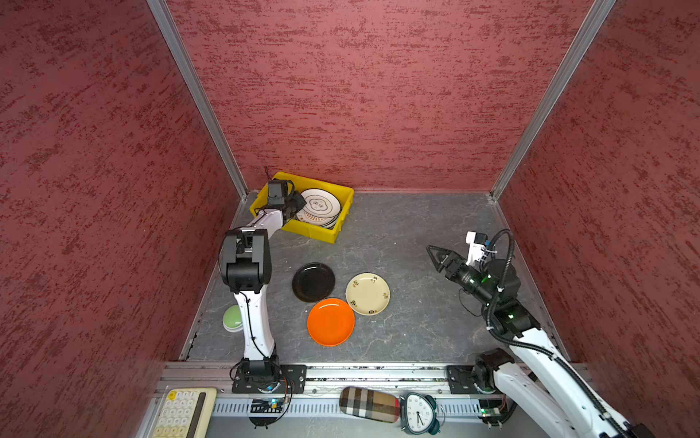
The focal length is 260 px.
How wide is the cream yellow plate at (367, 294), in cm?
15.9
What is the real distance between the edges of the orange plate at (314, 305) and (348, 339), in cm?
15.5
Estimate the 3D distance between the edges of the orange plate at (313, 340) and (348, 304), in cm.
15.1
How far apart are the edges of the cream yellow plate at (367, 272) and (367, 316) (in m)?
0.151
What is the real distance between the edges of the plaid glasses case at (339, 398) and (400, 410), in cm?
16.3
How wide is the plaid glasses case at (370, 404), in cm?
6.0
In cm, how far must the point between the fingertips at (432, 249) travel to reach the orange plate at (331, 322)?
39.7
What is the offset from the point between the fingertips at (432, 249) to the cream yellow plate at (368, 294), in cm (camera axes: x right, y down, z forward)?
-17.6, 17.4, 16.1
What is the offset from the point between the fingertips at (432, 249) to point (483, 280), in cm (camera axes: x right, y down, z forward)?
7.3, 5.1, -15.2
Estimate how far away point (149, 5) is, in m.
0.713
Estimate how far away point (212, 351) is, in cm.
80.0
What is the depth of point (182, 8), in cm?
74.4
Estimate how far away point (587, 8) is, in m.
0.751
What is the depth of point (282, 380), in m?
0.743
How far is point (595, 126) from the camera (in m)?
0.765
